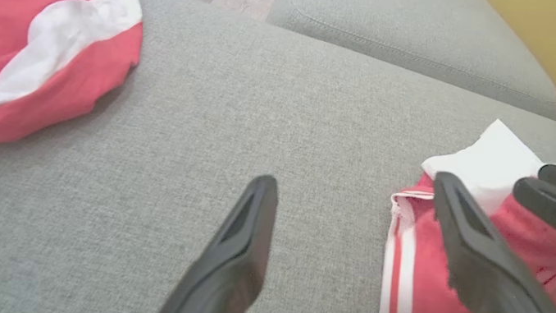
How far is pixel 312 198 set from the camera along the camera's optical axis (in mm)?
254

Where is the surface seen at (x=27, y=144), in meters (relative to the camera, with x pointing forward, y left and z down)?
(0.247, 0.137, -0.007)

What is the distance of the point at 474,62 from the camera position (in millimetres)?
634

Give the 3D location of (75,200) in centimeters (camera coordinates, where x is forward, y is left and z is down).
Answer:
(22.7, 10.3, 2.2)

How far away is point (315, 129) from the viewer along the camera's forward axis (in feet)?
1.009

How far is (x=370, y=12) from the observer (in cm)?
65.8

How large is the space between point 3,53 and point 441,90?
1.269ft

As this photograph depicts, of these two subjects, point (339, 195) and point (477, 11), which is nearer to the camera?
point (339, 195)

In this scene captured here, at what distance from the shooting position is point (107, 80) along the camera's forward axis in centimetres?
27.3

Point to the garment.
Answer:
[430, 290]

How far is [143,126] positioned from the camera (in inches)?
10.89

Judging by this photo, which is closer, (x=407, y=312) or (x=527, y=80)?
(x=407, y=312)

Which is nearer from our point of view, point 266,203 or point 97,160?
point 266,203

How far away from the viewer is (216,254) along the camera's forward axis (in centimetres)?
8.1

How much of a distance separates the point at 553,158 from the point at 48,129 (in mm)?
415

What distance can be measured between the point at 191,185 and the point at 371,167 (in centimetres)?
12.4

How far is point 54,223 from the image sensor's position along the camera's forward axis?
0.216 m

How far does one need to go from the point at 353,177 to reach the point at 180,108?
0.130 m
